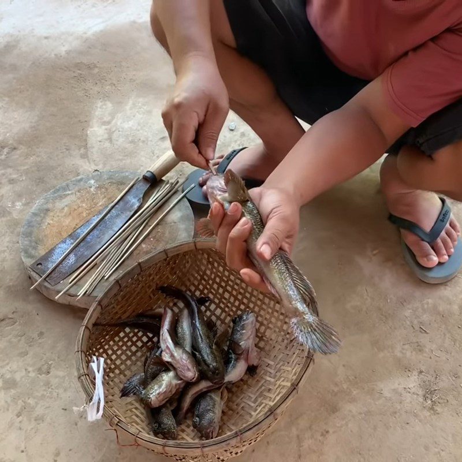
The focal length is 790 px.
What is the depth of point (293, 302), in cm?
93.8
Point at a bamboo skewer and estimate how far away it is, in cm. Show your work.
Pixel: (123, 240)
Edge pixels: (56, 298), (178, 181)
Apparent size = √((178 - 56)² + (298 - 181)²) = 169 px
Physical size ≈ 25.6 cm
Distance from the camera = focal length · physical size / apparent size = 790 · 25.6 / 169 = 119.7 cm
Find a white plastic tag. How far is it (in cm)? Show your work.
Pixel: (98, 392)
Edge pixels: (92, 421), (99, 357)
Apparent size = √((99 - 92)² + (421 - 357)²) = 64 px
Physical size ≈ 7.8 cm
Distance from the camera = focal length · physical size / apparent size = 790 · 7.8 / 64 = 96.3 cm
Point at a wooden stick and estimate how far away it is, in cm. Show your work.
Pixel: (119, 236)
Edge pixels: (59, 294), (176, 179)
Apparent size = √((176 - 59)² + (294 - 179)²) = 164 px
Physical size ≈ 25.1 cm
Distance from the camera = focal length · physical size / apparent size = 790 · 25.1 / 164 = 120.9 cm
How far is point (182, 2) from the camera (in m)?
1.050
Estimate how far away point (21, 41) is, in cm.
163.6
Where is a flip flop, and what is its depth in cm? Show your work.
Pixel: (221, 168)
Edge pixels: (186, 195), (246, 147)
Apparent size = √((246 - 186)² + (195 - 147)²) = 77 px
Physical size ≈ 12.6 cm
Distance from the camera = focal length · physical size / apparent size = 790 · 12.6 / 77 = 129.3 cm
